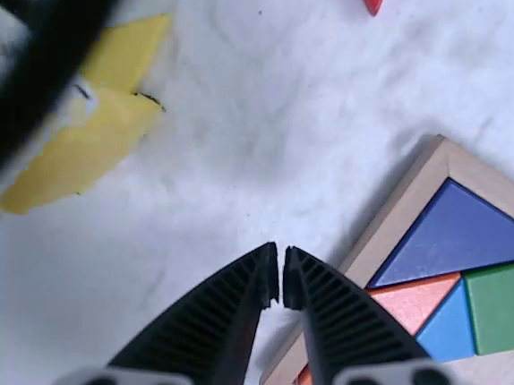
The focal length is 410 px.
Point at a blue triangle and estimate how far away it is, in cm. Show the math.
Pixel: (460, 234)
Edge pixels: (446, 180), (463, 269)
Size in the image = sqrt((463 - 446)**2 + (269 - 180)**2) = 91 px
Physical size ~ 3.3 cm
Distance = focal length * physical size / size in the image = 410 * 3.3 / 91 = 14.9 cm
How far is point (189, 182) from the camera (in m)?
0.151
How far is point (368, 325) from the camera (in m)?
0.093
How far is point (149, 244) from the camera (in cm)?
15.9
